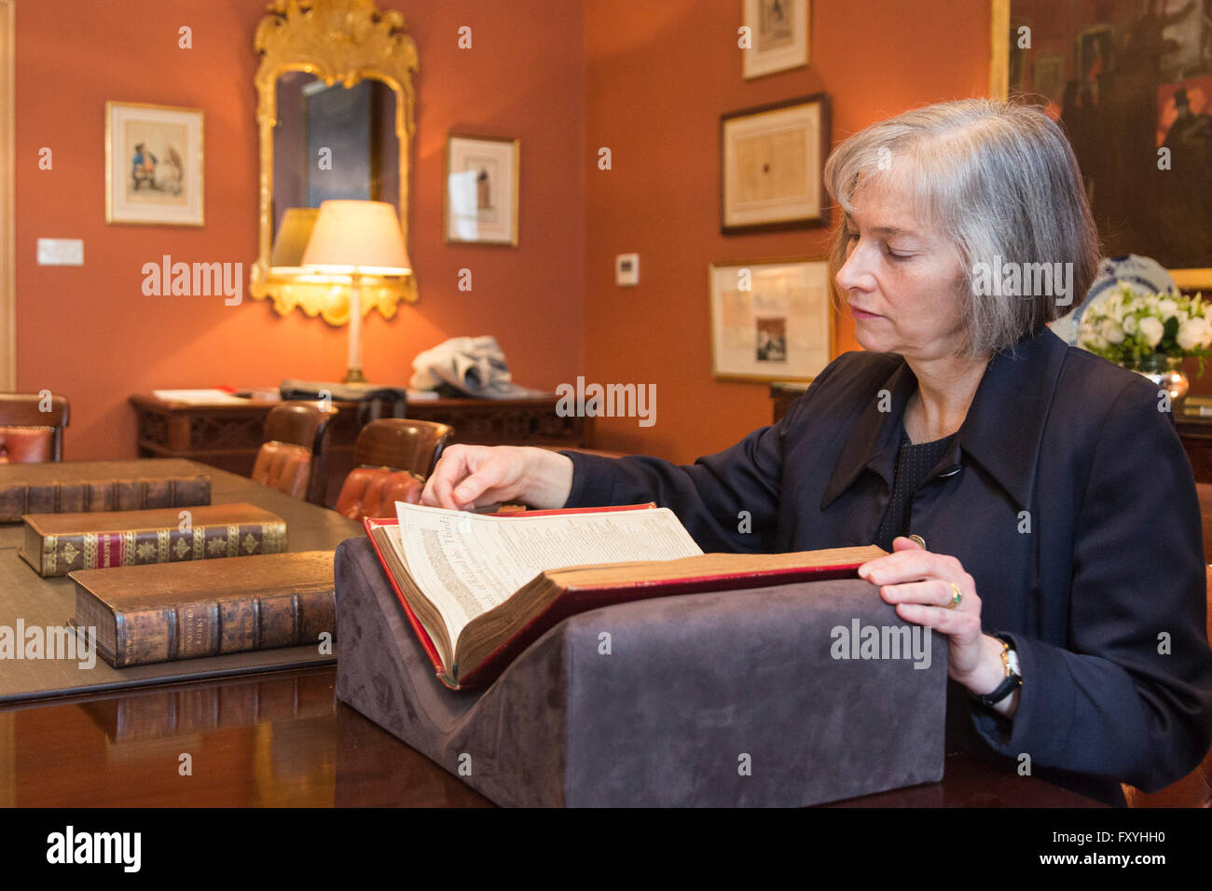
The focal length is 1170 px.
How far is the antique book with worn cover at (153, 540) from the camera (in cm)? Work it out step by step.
Endpoints: (23, 546), (287, 531)
Real size ≈ 37.3 cm
Size in the image = √((287 − 23)² + (546 − 531)²) = 264 px
Depth = focal length × real size ÷ size in the image = 1170 × 37.3 ÷ 264 = 165.3 cm
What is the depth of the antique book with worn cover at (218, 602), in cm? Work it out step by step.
Endpoints: (74, 621), (333, 597)
Real size ≈ 27.0 cm
Size in the image = √((333 − 74)² + (621 − 597)²) = 260 px
Depth = focal length × real size ÷ size in the image = 1170 × 27.0 ÷ 260 = 121.5 cm
